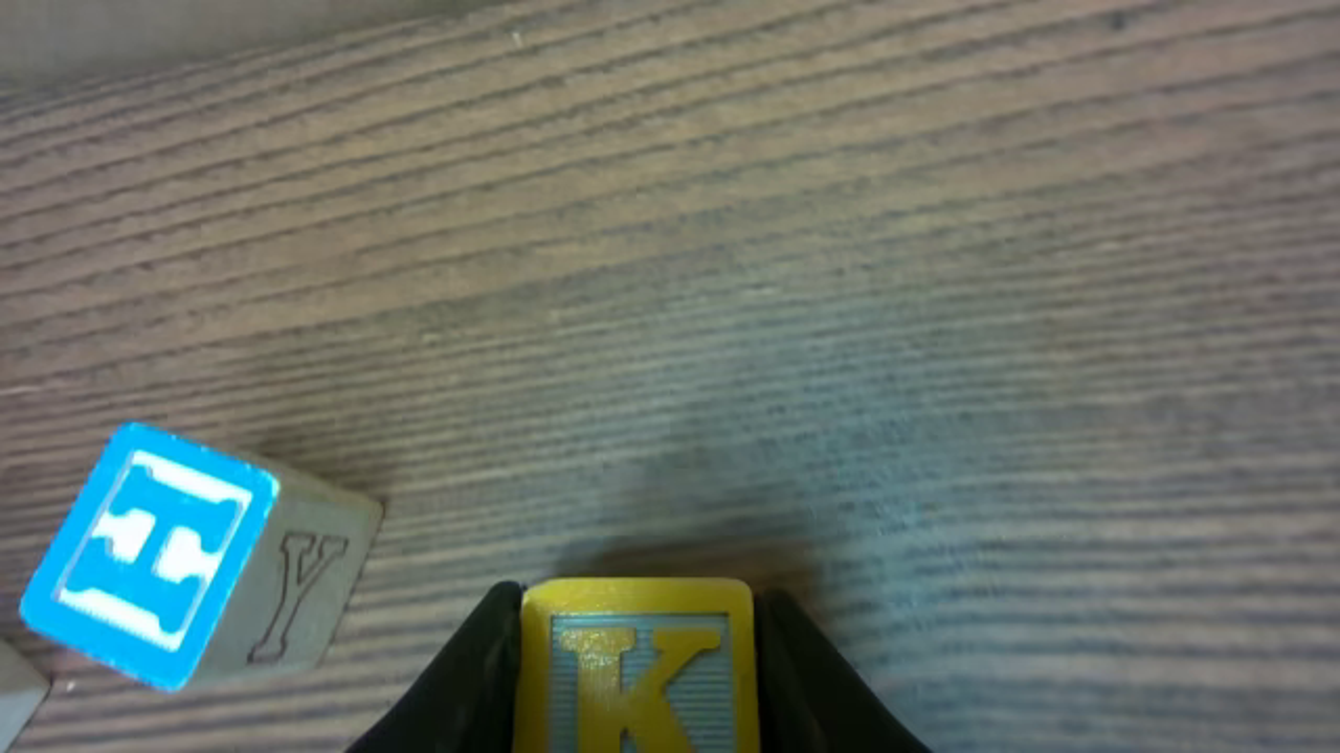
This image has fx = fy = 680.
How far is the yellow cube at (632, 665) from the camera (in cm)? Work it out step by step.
Actual size: about 2.7 cm
Opposite edges: (522, 665), (754, 665)
Size in the image = 754 - 522 = 232 px
Depth = focal length * actual size / size in the image = 680 * 2.7 / 232 = 7.9 cm
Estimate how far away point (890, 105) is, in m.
0.138
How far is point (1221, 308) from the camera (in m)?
0.118
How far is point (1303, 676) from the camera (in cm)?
10.0
